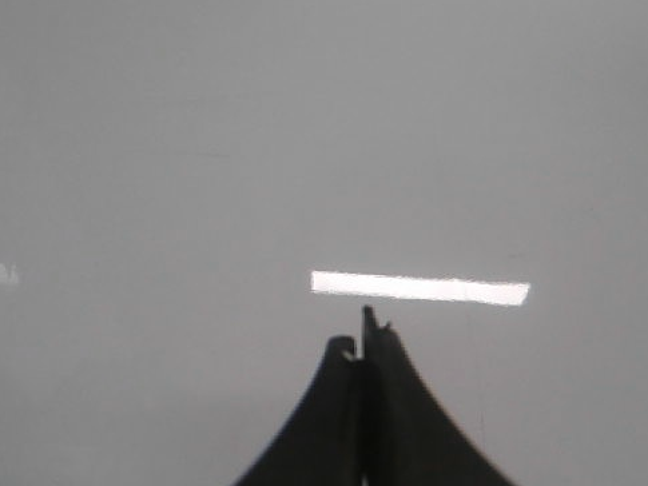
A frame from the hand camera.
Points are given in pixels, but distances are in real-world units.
Between the spot at pixel (x=495, y=94) and the spot at pixel (x=529, y=313), the distance is 13.4 cm.
The spot at pixel (x=90, y=10) lies at a distance from the spot at pixel (x=82, y=23) of about 1.0 cm.
The spot at pixel (x=495, y=94) appears at a camera distance of 39.3 cm.
The distance between the lens and the spot at pixel (x=90, y=10) is 41.8 cm.
